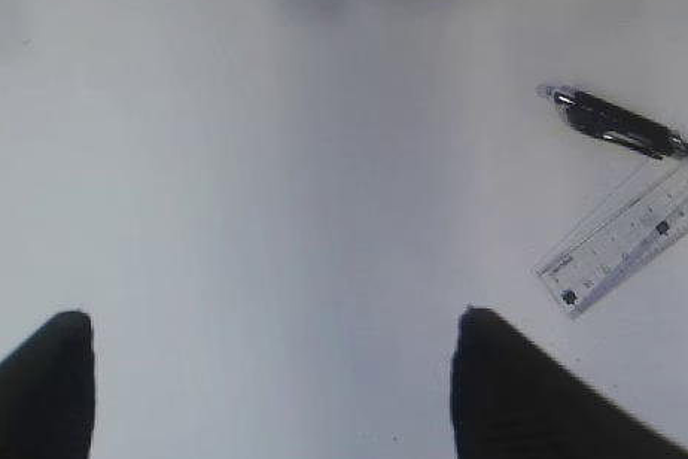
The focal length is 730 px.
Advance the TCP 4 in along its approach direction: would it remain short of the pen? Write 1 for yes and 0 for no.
1
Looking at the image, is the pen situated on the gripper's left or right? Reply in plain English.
Looks like right.
